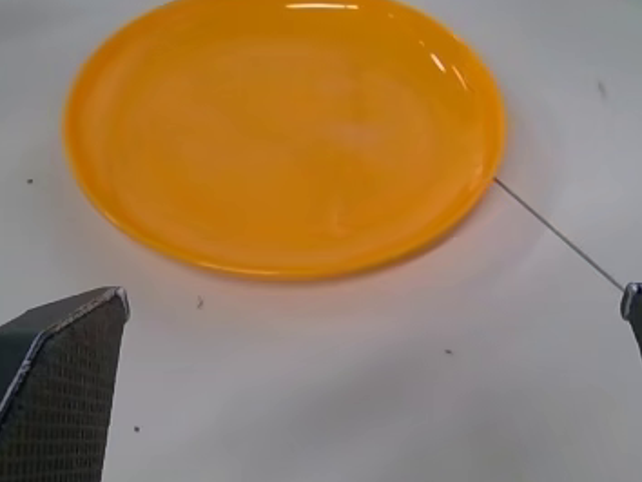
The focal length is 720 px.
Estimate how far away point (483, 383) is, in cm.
26.2
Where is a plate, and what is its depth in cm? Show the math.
Position in the image: (283, 124)
Edges: (64, 131), (505, 131)
Size in the image = 505 - 64 = 441 px
Actual size ≈ 20.3 cm
Depth = focal length · actual size / size in the image = 720 · 20.3 / 441 = 33.1 cm
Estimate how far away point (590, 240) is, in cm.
31.0
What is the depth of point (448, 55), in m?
0.364
